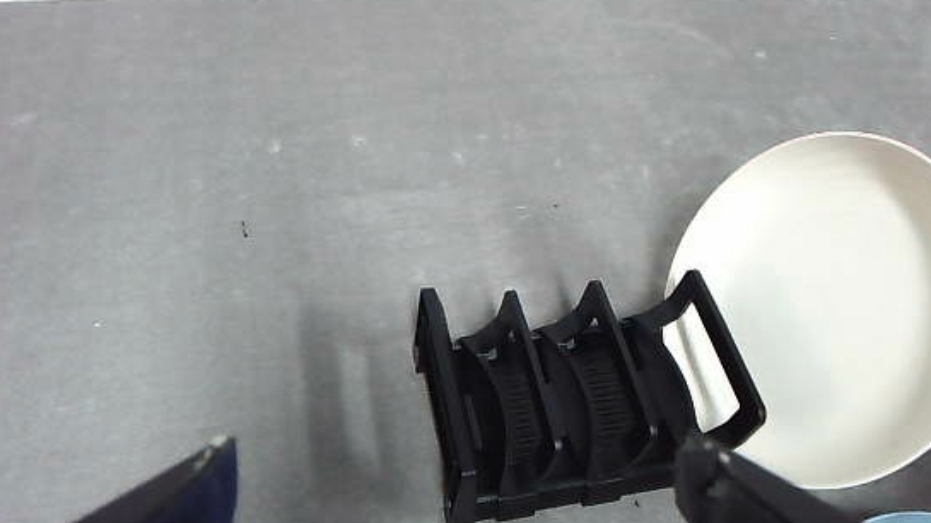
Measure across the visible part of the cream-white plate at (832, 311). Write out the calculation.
Real size ≈ 19.3 cm
Opposite edges: (775, 148), (917, 457)
Size in pixels = √((917 − 775)² + (457 − 148)²) = 340 px
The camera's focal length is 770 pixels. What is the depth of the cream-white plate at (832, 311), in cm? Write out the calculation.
Distance from the camera = focal length × real size ÷ size in pixels = 770 × 19.3 ÷ 340 = 43.7 cm
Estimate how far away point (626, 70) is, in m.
0.725
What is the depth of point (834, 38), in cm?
78.2
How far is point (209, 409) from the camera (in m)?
0.486
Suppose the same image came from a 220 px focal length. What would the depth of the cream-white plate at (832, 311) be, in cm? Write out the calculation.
Distance from the camera = focal length × real size ÷ size in pixels = 220 × 19.3 ÷ 340 = 12.5 cm
